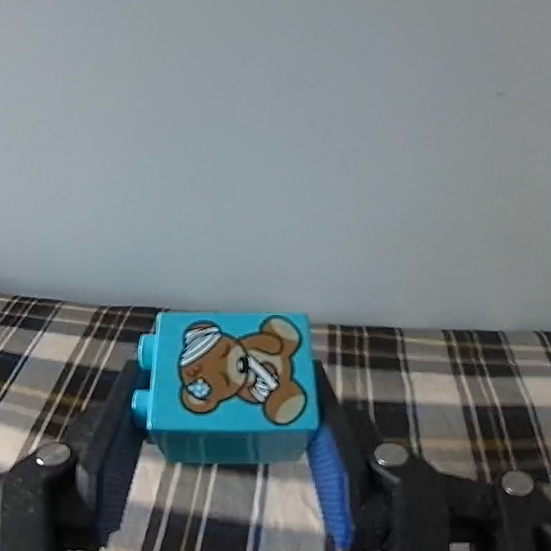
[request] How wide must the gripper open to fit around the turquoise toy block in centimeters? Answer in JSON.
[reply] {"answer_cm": 3.7}
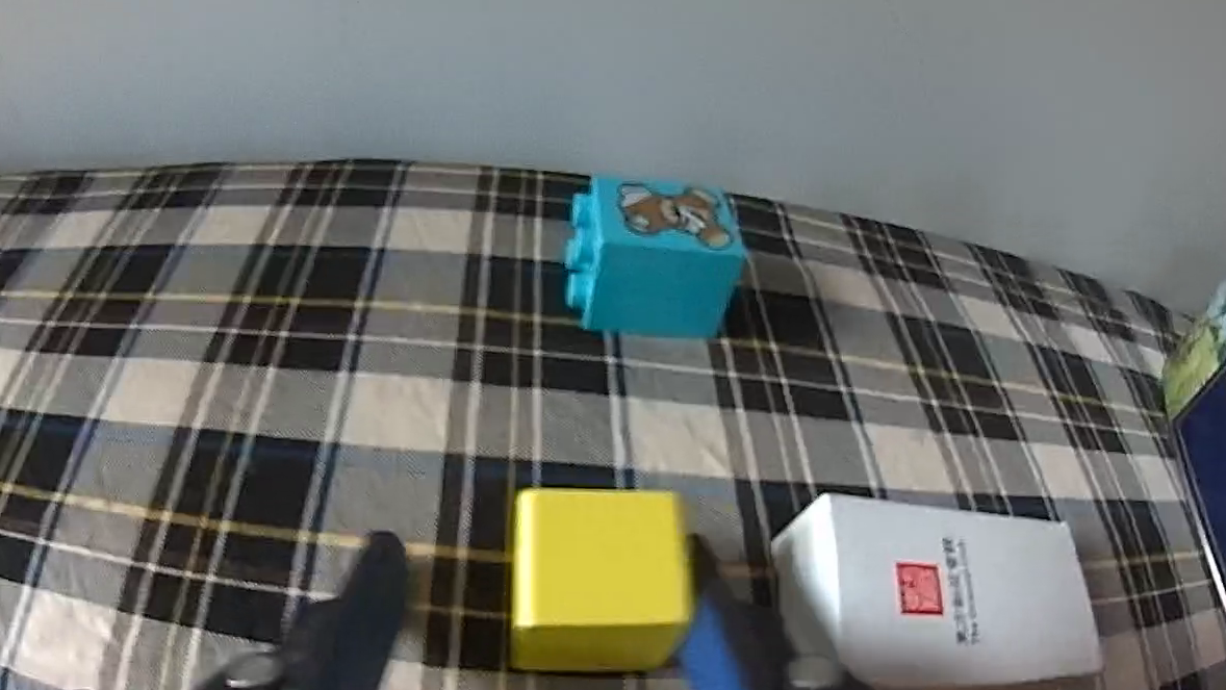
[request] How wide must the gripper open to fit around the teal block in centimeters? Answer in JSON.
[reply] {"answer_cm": 4.5}
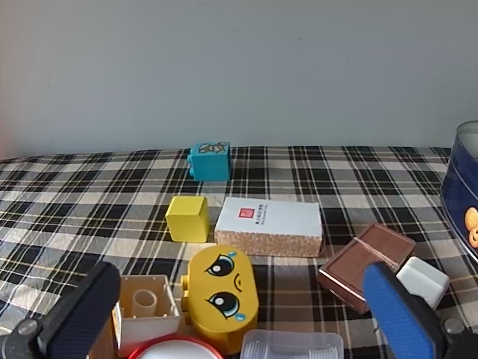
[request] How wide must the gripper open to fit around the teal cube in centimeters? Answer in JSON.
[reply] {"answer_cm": 4.2}
